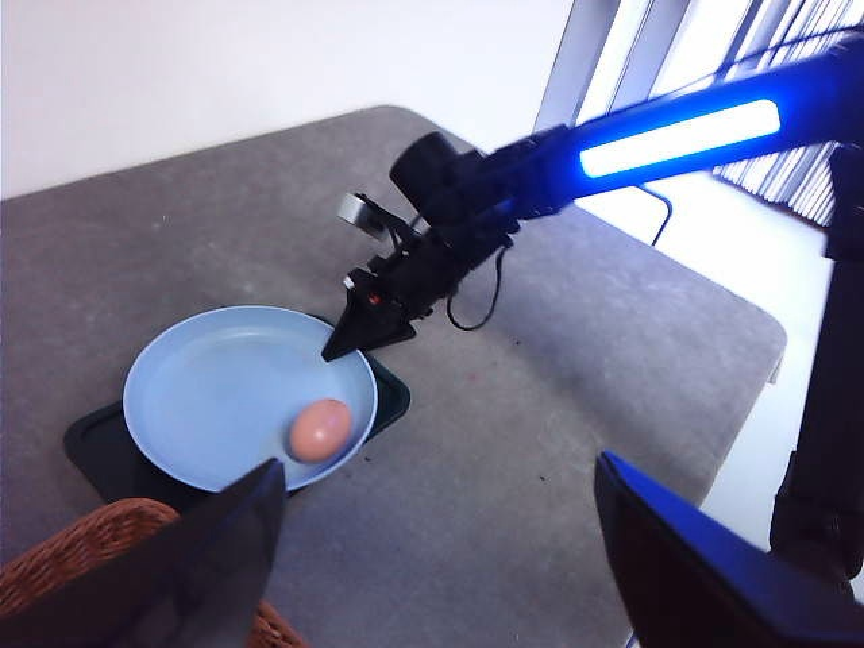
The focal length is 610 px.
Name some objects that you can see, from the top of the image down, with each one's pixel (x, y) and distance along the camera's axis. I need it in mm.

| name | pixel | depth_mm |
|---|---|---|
| light blue plate | [215, 396] | 567 |
| pink egg-shaped object | [320, 429] | 521 |
| black tray | [100, 443] | 508 |
| brown wicker basket | [110, 531] | 406 |

